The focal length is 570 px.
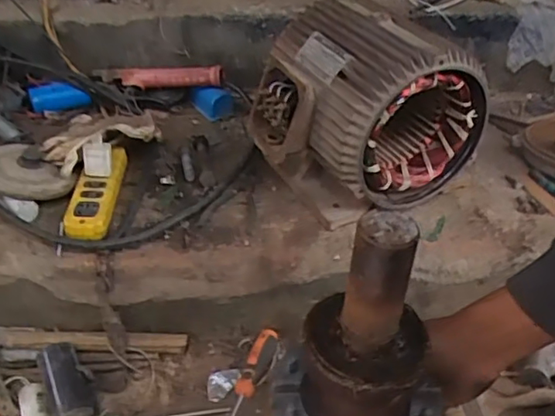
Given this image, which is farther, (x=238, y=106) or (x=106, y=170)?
(x=238, y=106)

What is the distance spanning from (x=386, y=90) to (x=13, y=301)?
605mm

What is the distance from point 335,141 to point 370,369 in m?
0.46

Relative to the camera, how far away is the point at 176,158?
1.02 meters

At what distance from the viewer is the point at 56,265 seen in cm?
83.0

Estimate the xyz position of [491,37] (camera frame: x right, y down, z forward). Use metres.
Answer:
(0.447, -0.357, 1.184)

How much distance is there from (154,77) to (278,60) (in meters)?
0.40

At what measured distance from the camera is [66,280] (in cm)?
83.4

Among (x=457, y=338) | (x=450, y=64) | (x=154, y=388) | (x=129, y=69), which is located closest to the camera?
(x=457, y=338)

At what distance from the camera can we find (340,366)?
37.6cm

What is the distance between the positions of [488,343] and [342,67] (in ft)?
1.48

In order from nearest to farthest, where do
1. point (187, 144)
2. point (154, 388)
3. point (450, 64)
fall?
point (450, 64), point (154, 388), point (187, 144)

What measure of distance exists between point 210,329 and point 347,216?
0.27 meters

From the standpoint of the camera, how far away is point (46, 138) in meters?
0.95

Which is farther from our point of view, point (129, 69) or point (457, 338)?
point (129, 69)

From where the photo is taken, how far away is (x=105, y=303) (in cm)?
82.4

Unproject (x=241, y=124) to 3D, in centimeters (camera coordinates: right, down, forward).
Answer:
(-7.2, -16.8, 114.2)

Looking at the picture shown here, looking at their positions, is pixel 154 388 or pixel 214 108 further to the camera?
pixel 214 108

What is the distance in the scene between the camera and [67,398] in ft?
2.50

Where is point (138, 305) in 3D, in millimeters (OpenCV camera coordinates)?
(-204, 142, 847)

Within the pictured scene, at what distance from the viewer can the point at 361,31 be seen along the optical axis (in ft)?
2.67

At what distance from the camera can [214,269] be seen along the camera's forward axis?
0.85m

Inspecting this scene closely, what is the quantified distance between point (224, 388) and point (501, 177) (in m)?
0.58
